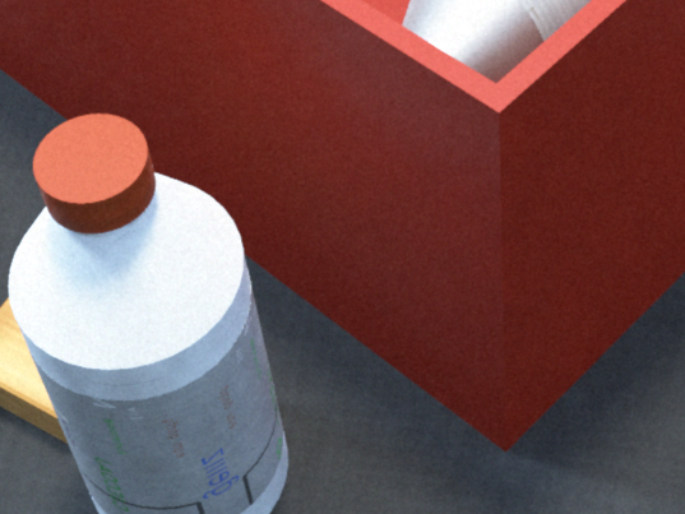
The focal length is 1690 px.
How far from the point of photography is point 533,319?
514 mm

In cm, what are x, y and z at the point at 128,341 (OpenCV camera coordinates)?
(-5.7, 2.3, 45.2)

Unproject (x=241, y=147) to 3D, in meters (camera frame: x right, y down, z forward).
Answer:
(-0.033, -0.036, 0.554)

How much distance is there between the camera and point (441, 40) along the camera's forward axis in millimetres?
600

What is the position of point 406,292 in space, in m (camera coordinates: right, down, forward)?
(0.020, 0.011, 0.534)

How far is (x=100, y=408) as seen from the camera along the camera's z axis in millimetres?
474

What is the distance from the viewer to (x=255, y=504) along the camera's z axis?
0.540 metres

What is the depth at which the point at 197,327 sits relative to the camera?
458 millimetres

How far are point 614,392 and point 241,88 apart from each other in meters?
0.163

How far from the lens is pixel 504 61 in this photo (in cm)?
60.1

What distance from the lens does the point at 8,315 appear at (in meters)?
0.585

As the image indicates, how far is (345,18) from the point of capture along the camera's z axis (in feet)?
1.469

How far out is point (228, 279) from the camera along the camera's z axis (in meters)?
0.465
